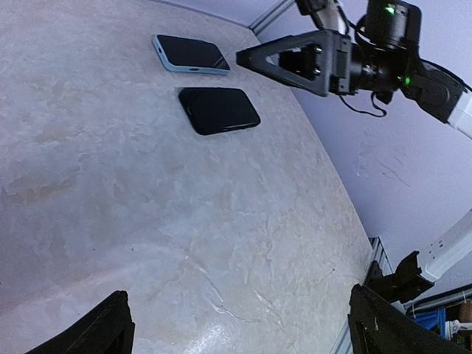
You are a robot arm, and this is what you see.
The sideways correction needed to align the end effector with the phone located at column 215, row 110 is 3.1 cm to the left.
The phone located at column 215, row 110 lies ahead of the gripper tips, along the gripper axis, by 31.6 cm.
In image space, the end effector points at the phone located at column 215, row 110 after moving up.
